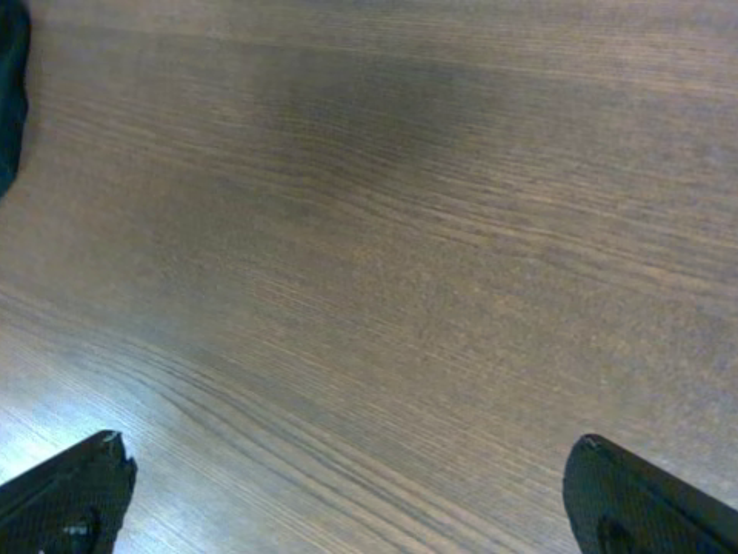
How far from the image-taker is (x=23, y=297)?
40.6cm

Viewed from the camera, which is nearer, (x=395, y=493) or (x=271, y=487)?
(x=395, y=493)

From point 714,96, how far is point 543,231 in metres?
0.105

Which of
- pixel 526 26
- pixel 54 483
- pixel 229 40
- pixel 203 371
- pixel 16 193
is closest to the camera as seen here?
pixel 54 483

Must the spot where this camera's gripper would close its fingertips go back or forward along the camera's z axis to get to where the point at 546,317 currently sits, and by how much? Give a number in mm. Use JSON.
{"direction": "forward", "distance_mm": 171}

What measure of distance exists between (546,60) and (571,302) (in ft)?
0.459

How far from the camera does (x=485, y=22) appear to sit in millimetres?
307

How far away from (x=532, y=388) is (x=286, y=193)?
0.195m

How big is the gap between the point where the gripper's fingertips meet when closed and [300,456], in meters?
0.219

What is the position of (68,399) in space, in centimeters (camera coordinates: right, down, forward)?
(-23.0, 9.4, 37.0)

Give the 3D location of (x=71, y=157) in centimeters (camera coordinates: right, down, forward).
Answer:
(-25.7, -10.3, 41.6)

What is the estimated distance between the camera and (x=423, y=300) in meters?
0.289

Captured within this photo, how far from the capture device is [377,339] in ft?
0.967

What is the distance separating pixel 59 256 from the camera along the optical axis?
0.400 metres

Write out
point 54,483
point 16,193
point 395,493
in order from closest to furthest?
point 54,483 → point 395,493 → point 16,193

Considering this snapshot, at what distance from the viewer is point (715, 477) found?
22.9cm

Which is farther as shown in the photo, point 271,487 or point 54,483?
point 271,487

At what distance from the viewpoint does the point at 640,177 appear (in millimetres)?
262

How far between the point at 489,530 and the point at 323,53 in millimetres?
312

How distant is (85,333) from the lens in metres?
0.375

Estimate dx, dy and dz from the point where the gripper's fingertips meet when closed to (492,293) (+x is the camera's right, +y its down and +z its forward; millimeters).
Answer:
(72, -26, 182)

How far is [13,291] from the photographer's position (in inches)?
16.22

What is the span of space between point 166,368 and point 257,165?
0.156m

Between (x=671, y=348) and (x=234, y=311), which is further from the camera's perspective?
(x=234, y=311)

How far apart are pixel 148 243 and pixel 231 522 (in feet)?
0.672

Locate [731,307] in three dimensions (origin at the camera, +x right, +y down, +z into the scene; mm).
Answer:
(169, 14, 239)

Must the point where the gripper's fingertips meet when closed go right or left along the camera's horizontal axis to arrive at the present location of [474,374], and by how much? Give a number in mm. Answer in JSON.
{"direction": "right", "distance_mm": 61}
